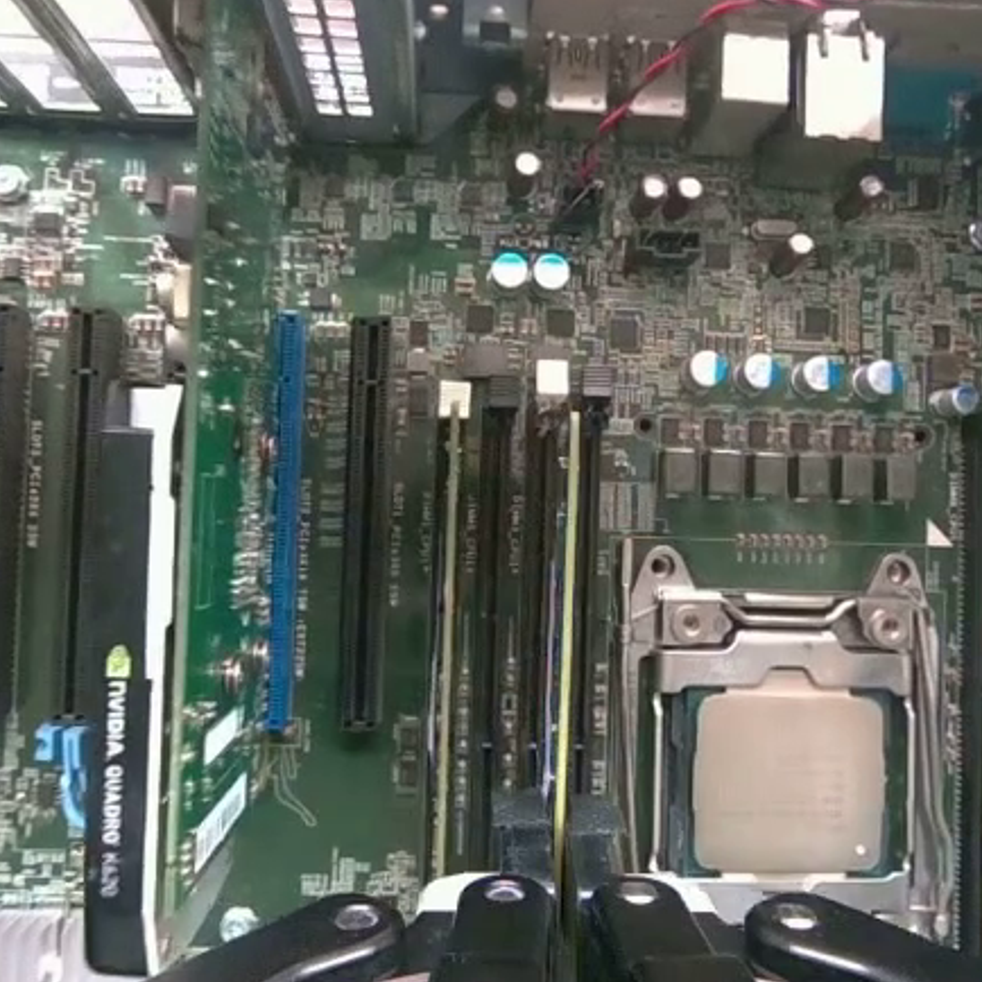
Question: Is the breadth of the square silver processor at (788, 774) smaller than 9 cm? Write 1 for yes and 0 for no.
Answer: 1

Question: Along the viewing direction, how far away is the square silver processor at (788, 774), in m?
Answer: About 0.199 m.

